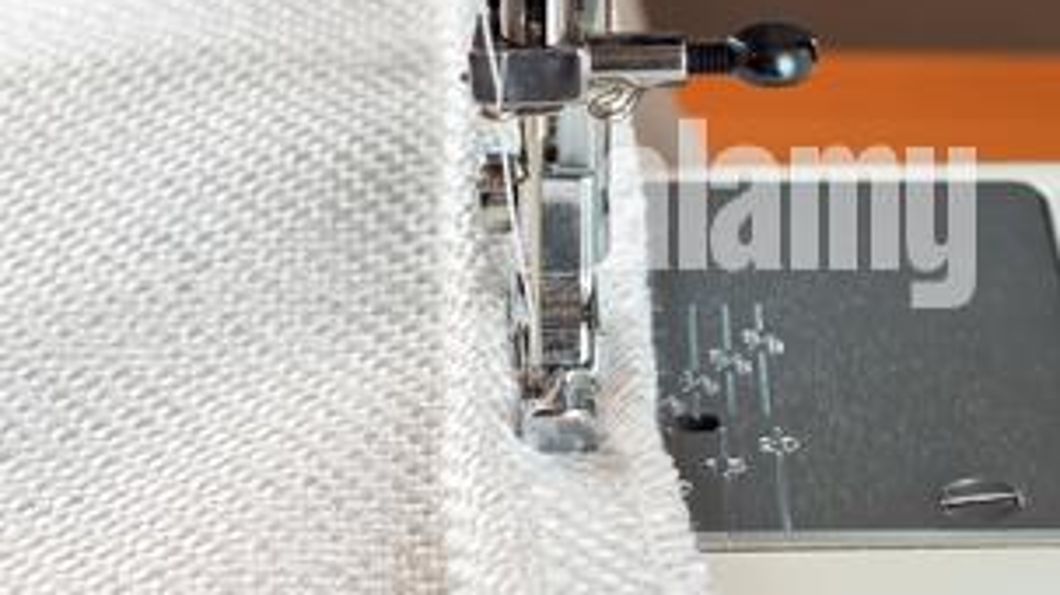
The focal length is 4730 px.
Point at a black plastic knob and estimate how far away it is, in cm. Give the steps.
Position in the image: (760, 57)
Edge pixels: (690, 57), (816, 54)
Apparent span = sqrt((816 - 690)^2 + (57 - 54)^2) = 126 px
Actual span ≈ 1.3 cm
Depth = focal length * actual span / apparent span = 4730 * 1.3 / 126 = 48.8 cm
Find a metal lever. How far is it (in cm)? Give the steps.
Position in the image: (631, 64)
Edge pixels: (470, 75), (816, 50)
Apparent span = sqrt((816 - 470)^2 + (75 - 50)^2) = 347 px
Actual span ≈ 3.4 cm
Depth = focal length * actual span / apparent span = 4730 * 3.4 / 347 = 46.3 cm
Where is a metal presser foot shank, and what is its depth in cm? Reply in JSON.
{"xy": [564, 82], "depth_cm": 46.1}
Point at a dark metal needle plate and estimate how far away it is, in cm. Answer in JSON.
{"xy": [879, 390], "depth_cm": 50.5}
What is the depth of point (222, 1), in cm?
54.0
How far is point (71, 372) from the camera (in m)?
0.483
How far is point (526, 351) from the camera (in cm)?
47.9
